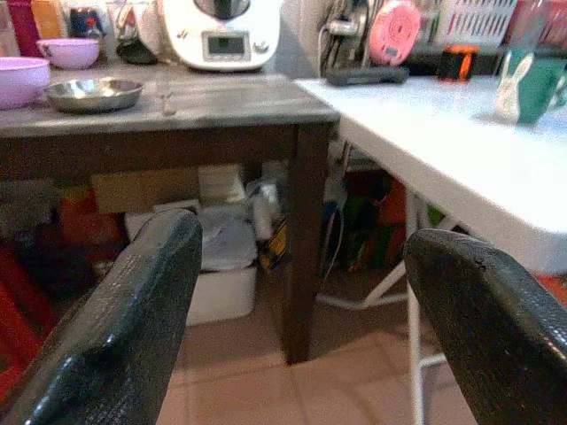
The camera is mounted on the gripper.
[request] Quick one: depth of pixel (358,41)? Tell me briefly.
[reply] 0.963m or so.
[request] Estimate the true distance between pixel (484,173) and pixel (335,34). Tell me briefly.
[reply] About 0.791m, straight-line.
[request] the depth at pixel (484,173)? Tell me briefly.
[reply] 0.399m.
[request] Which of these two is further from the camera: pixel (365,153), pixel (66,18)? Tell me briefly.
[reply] Pixel (66,18) is more distant.
